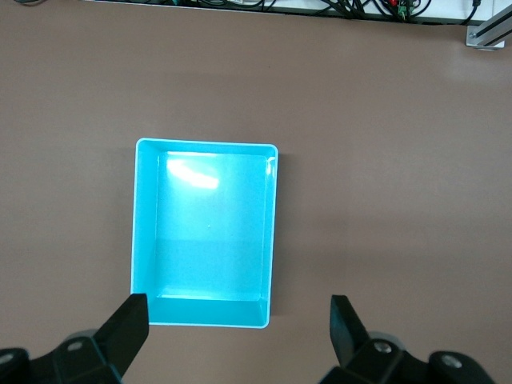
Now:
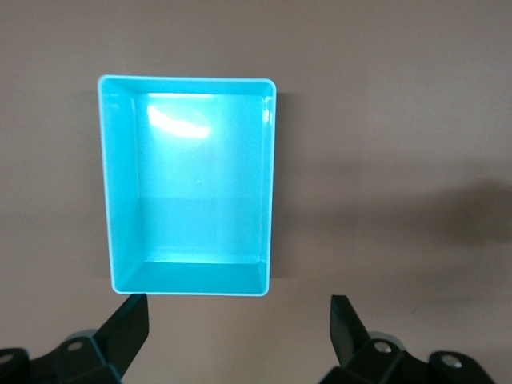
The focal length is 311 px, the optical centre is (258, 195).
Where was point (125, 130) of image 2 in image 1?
[150, 181]
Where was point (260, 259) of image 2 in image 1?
[261, 296]
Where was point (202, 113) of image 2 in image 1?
[215, 168]
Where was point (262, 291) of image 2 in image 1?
[262, 324]
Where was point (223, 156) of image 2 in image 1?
[231, 204]
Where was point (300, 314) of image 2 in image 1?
[296, 351]
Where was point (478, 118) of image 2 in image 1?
[445, 177]
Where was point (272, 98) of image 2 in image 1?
[274, 158]
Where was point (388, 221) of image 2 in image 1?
[374, 264]
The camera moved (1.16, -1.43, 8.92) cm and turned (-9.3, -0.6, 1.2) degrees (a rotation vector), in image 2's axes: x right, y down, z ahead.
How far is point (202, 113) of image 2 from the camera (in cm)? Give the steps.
Same point in image 1: (215, 168)
Lens distortion: small
Without the rotation = (215, 168) rotated by (9.3, 0.6, -1.2) degrees = (216, 117)
Parallax in x = 216 - 202 = 14 px
Pixels from centre = 216 - 258 = -42 px
Depth = (focal length × move right - pixels from centre × move ahead) / parallax = (311 × 1.16 - (-42) × 8.92) / 14 = (360.76 - (-374.64)) / 14 = 735.4 / 14 = 52.5 cm
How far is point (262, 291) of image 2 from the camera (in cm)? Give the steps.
Same point in image 1: (262, 324)
Lens distortion: small
Without the rotation = (262, 324) rotated by (9.3, 0.6, -1.2) degrees = (267, 268)
Parallax in y = 268 - 291 = -23 px
Pixels from centre = 268 - 195 = 73 px
Depth = (focal length × move down - pixels from centre × move ahead) / parallax = (311 × (-1.43) - 73 × 8.92) / (-23) = (-444.73 - 651.16) / (-23) = -1095.89 / (-23) = 47.6 cm
